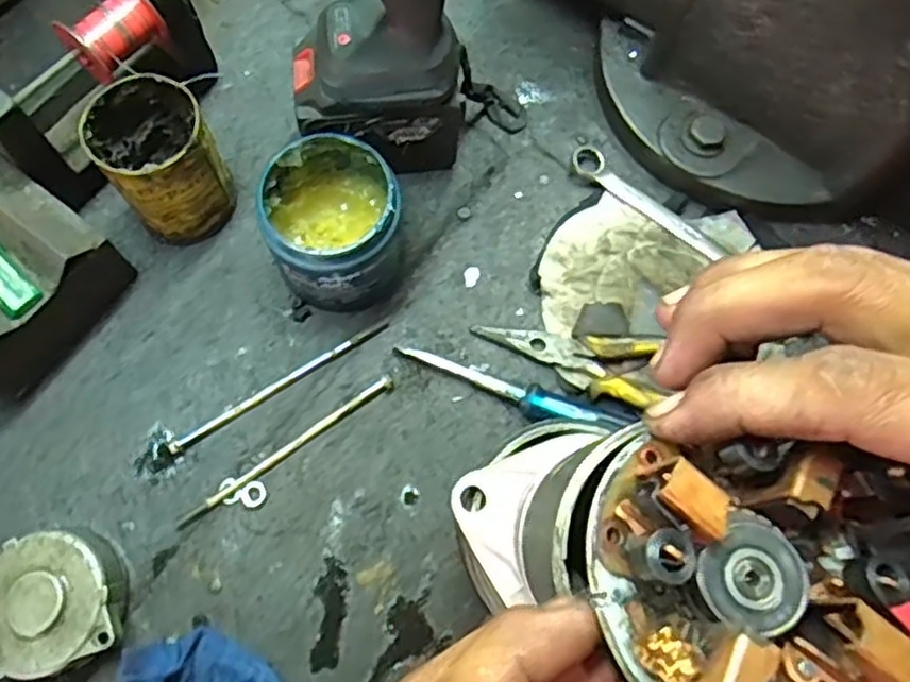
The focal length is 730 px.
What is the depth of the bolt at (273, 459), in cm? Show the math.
Edges: (176, 528), (394, 383)
Real span ≈ 17.5 cm
Span in the image = √((394 − 176)² + (528 − 383)²) = 262 px
Depth = focal length × real span / span in the image = 730 × 17.5 / 262 = 48.8 cm
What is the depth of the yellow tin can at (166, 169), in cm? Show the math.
Edges: (107, 86), (222, 227)
Real span ≈ 12.8 cm
Span in the image = √((222 − 107)² + (227 − 86)²) = 182 px
Depth = focal length × real span / span in the image = 730 × 12.8 / 182 = 51.3 cm
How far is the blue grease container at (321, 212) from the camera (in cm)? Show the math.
Edges: (328, 132), (328, 311)
Real span ≈ 12.2 cm
Span in the image = 311 − 132 = 179 px
Depth = focal length × real span / span in the image = 730 × 12.2 / 179 = 49.8 cm
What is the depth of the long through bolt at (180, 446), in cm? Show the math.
Edges: (148, 468), (386, 321)
Real span ≈ 19.2 cm
Span in the image = √((386 − 148)² + (468 − 321)²) = 280 px
Depth = focal length × real span / span in the image = 730 × 19.2 / 280 = 50.1 cm
